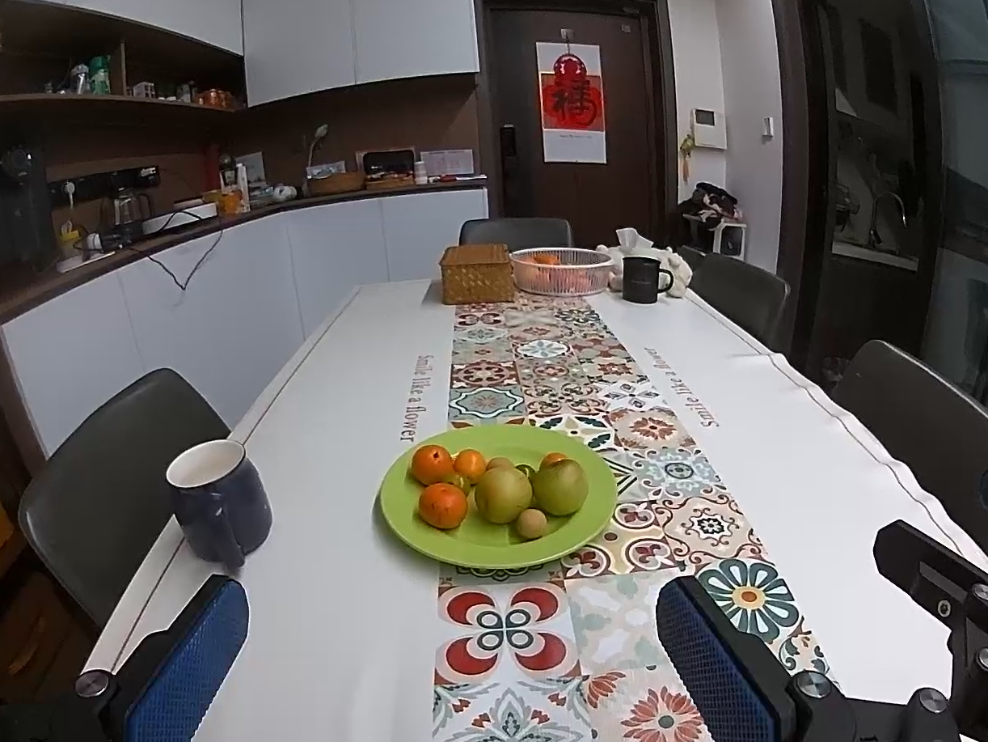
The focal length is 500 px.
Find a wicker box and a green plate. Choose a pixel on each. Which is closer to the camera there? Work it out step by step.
Wicker box: at (478, 273), depth ≈ 105.1 cm
Green plate: at (478, 544), depth ≈ 41.7 cm
Depths: 41.7 < 105.1
Answer: green plate
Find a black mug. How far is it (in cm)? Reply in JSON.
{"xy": [643, 273], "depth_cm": 101.0}
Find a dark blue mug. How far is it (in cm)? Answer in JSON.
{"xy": [221, 503], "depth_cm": 38.7}
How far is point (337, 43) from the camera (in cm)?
156.8
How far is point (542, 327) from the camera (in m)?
0.918
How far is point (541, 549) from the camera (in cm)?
38.9
